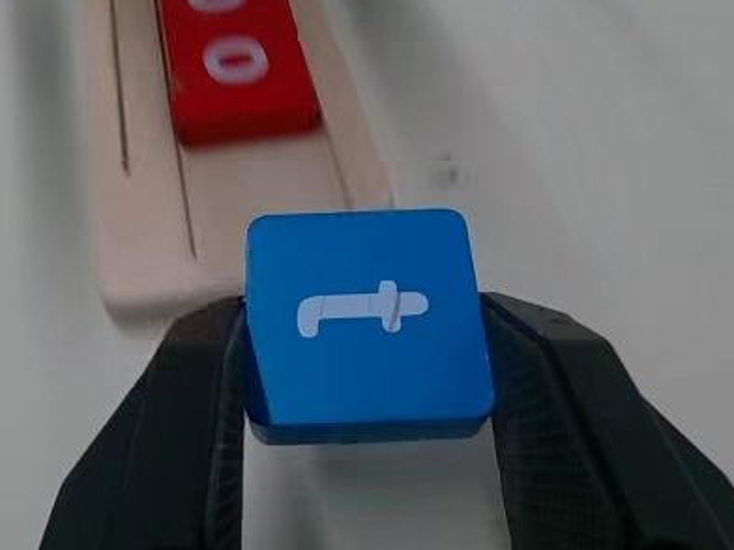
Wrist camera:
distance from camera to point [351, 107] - 6.3 inches
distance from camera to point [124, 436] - 2.7 inches
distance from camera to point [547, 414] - 3.0 inches
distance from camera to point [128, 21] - 6.6 inches
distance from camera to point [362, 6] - 7.6 inches
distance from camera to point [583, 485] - 2.7 inches
